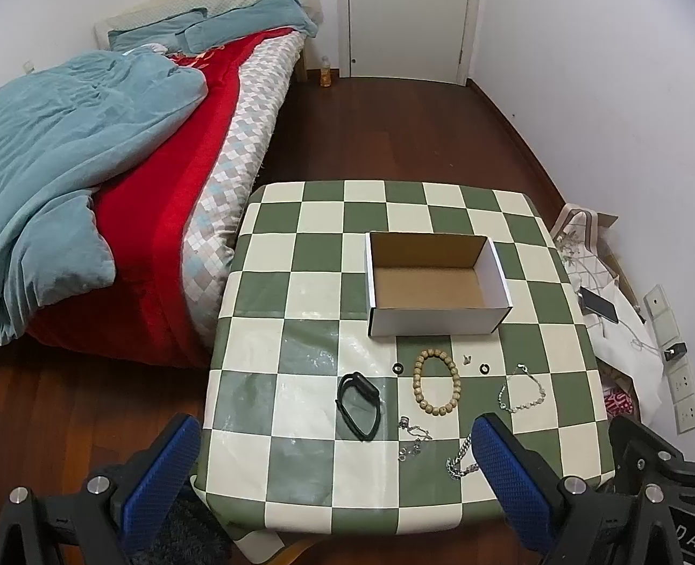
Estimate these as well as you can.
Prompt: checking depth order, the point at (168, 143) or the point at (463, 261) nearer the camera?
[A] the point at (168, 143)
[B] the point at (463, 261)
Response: B

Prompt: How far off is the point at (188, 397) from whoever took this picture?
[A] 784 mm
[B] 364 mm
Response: A

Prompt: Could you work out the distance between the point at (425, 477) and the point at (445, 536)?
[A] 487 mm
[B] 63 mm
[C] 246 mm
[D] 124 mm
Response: A

